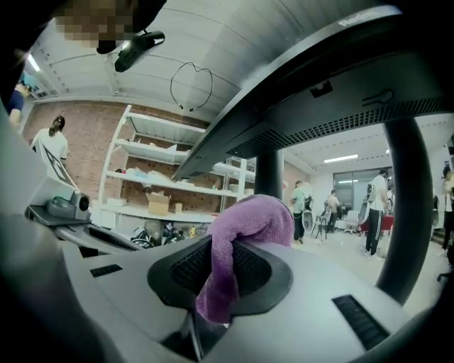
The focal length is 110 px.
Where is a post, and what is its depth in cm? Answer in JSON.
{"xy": [270, 164], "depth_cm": 17.4}
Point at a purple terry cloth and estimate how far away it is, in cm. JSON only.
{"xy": [259, 218], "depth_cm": 9.6}
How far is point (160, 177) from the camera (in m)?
1.290
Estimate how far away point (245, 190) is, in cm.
223.7
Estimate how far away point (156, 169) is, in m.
1.775
